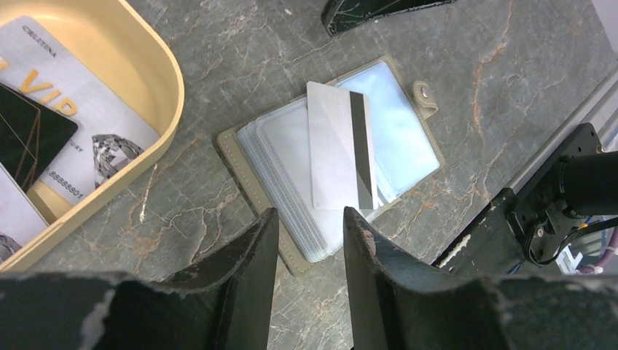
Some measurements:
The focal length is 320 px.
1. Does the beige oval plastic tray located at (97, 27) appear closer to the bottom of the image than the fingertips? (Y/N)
N
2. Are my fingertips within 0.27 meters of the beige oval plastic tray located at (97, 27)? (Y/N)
Y
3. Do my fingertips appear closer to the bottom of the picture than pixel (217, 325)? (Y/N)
N
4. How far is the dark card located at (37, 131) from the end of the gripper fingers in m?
0.134 meters
